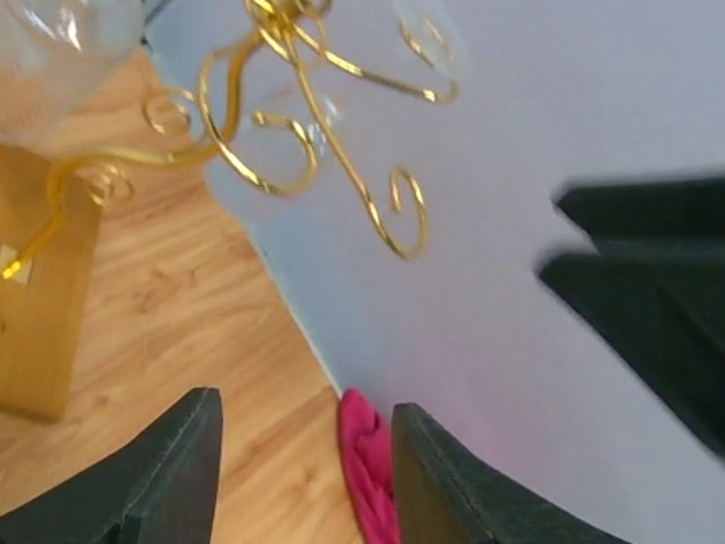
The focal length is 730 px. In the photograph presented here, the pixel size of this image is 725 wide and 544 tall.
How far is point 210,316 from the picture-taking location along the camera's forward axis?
0.677 meters

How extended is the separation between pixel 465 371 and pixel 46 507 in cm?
72.3

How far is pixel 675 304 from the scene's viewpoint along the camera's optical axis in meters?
0.221

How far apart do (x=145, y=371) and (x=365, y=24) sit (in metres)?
0.392

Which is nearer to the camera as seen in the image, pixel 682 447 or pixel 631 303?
pixel 631 303

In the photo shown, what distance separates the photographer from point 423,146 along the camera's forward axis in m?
0.731

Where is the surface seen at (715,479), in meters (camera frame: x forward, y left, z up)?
(0.700, -0.335, -0.198)

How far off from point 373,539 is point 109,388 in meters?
0.317

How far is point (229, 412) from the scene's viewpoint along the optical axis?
0.648 m

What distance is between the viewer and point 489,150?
70.3 cm

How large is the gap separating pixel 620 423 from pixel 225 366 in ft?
1.280

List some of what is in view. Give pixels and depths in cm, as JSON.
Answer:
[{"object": "crumpled pink cloth", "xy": [368, 482], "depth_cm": 72.6}, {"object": "wall", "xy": [589, 79], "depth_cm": 64.6}]

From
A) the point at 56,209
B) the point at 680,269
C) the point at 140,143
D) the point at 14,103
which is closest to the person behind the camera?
the point at 680,269

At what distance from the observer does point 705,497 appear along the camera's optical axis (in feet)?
2.330

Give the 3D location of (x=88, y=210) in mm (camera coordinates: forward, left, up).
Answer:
(591, 229, 51)

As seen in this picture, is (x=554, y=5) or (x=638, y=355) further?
(x=554, y=5)

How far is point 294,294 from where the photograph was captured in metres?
0.784

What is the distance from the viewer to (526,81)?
26.33 inches
